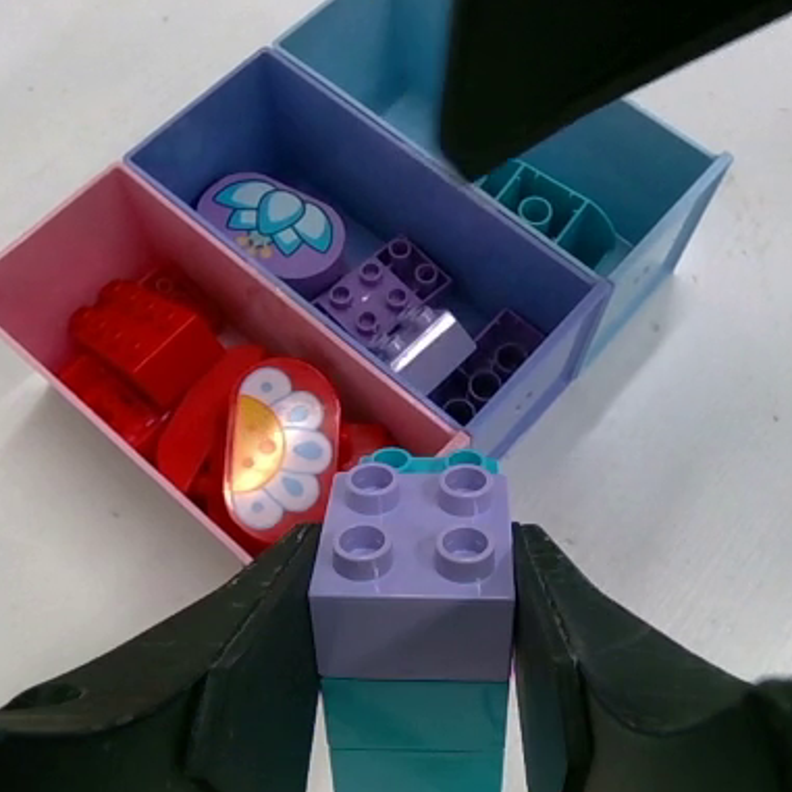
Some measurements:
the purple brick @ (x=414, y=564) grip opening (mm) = 30
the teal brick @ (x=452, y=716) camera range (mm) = 138
